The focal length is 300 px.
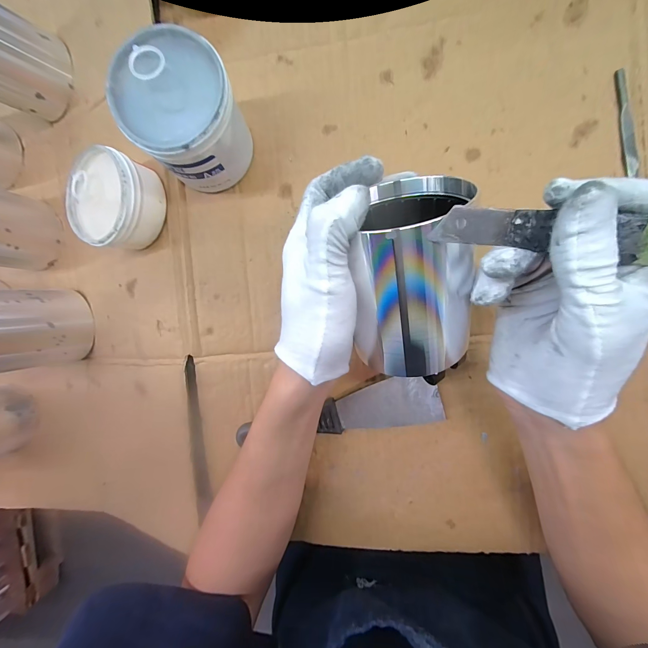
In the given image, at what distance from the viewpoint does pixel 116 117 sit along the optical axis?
8.41 inches

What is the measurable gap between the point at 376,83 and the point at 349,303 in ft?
0.754

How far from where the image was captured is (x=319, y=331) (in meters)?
0.174

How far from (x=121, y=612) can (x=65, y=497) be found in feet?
0.873

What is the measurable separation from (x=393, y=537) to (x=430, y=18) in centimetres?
47.7

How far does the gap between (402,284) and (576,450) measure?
14.6 centimetres

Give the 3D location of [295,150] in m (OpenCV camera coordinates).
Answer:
(-0.027, -0.164, 0.284)

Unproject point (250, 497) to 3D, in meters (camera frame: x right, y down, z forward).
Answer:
(-0.056, 0.133, 0.231)

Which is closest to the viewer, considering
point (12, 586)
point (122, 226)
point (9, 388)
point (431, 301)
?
point (431, 301)

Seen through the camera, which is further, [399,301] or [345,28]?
[345,28]

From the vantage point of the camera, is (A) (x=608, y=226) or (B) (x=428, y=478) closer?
(A) (x=608, y=226)

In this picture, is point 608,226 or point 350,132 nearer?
point 608,226

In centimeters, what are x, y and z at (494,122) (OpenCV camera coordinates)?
(14.6, -17.3, 25.9)

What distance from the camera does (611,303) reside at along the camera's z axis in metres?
0.133

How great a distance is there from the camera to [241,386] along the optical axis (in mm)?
295

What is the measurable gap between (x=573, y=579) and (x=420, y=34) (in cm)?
46.7

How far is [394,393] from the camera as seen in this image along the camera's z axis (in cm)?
27.2

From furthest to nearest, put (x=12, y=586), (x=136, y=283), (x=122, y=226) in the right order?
(x=12, y=586)
(x=136, y=283)
(x=122, y=226)

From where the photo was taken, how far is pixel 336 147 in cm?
27.9

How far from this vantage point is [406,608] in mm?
261

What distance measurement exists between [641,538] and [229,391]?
0.331 m

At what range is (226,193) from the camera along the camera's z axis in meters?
0.291

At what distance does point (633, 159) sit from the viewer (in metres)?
0.243
